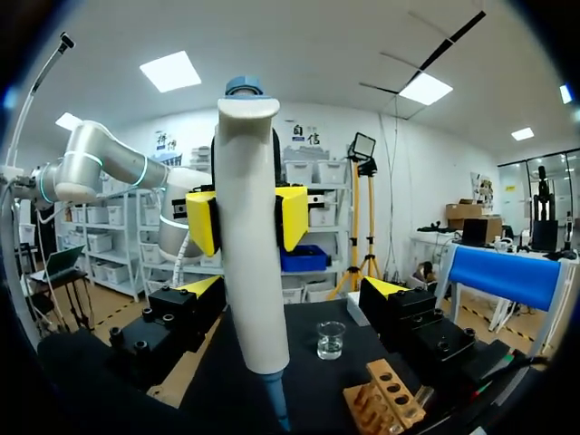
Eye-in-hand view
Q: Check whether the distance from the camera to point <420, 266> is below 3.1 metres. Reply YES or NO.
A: YES
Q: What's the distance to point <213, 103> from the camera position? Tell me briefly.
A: Estimated at 2.21 metres.
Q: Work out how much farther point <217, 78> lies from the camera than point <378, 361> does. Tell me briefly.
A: 1.45 metres behind.
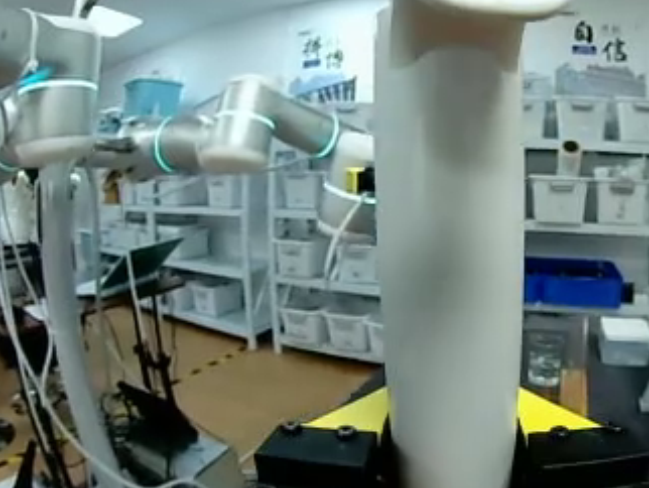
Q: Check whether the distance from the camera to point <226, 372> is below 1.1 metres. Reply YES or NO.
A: NO
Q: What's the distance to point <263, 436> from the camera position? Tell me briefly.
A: Estimated at 1.84 metres.
